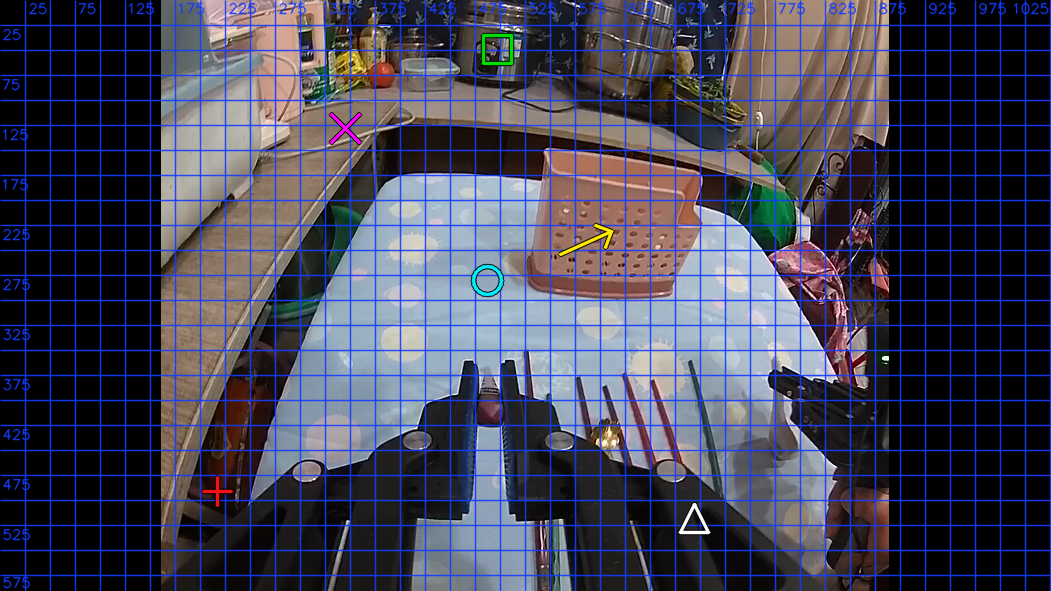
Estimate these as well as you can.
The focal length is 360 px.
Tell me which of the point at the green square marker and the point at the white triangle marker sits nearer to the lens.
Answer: the point at the white triangle marker
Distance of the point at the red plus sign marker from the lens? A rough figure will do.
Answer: roughly 278 mm
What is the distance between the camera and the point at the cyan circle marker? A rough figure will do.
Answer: roughly 410 mm
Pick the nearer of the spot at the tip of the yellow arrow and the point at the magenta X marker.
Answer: the spot at the tip of the yellow arrow
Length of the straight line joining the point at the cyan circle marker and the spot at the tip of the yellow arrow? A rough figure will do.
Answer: roughly 150 mm
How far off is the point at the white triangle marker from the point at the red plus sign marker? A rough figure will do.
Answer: roughly 515 mm
